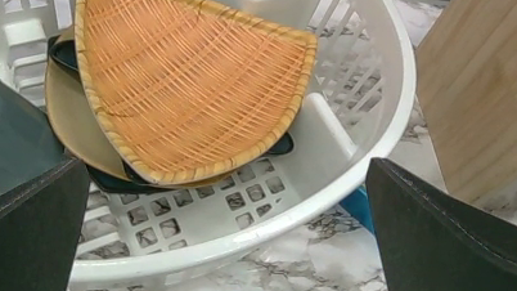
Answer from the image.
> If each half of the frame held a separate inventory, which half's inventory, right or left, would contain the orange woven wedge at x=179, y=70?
left
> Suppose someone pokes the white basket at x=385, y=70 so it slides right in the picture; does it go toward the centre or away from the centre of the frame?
away from the centre
